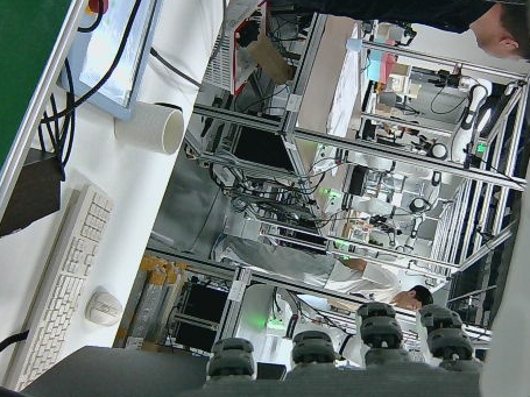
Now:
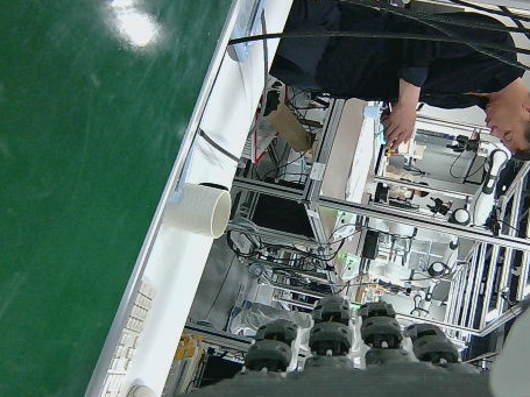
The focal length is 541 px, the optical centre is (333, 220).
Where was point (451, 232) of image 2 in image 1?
[427, 165]
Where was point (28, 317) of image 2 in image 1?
out of view
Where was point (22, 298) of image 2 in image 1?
out of view
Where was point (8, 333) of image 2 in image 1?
out of view
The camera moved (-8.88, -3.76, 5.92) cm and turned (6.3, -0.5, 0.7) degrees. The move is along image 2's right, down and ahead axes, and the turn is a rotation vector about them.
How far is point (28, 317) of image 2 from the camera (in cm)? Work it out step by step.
In image 1: out of view, so can't triangulate
Depth ~ 20.0 cm
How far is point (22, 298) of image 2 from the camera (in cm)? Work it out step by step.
In image 1: out of view, so can't triangulate
Depth ~ 19.5 cm
